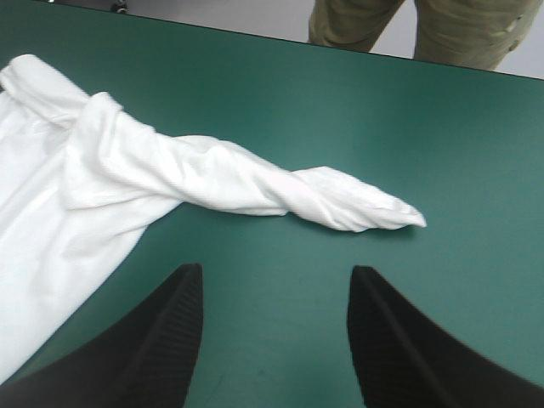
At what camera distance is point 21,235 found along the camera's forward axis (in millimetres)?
466

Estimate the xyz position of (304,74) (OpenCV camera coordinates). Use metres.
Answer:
(0.042, -0.139, 0.531)

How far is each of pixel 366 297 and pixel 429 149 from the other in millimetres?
403

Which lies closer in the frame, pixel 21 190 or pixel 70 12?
pixel 21 190

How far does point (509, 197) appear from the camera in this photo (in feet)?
1.43

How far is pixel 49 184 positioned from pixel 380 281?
47.2 centimetres

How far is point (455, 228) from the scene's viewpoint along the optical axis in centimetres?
42.8

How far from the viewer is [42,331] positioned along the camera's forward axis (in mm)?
421

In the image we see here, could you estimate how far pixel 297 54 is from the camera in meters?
0.55

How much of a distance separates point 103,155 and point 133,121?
0.06 m

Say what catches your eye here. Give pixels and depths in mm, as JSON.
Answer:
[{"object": "twisted sleeve", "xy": [340, 200], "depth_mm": 426}]

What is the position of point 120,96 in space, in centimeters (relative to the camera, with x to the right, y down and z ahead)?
(-19.6, -11.3, 54.6)

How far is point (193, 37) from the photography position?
57.8cm

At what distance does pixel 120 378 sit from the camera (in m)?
0.07

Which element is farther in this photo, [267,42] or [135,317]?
[267,42]

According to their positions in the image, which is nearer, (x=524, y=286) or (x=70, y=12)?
(x=524, y=286)

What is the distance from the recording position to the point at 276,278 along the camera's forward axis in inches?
16.66

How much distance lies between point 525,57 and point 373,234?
50.87 inches
